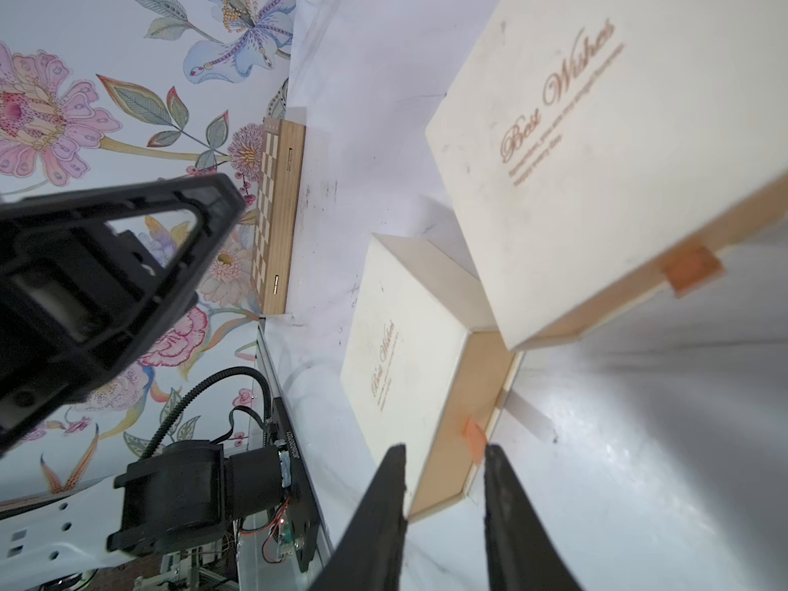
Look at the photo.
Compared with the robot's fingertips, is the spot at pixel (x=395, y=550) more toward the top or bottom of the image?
bottom
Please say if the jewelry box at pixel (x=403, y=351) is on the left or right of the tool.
left
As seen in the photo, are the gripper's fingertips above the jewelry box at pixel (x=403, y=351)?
no
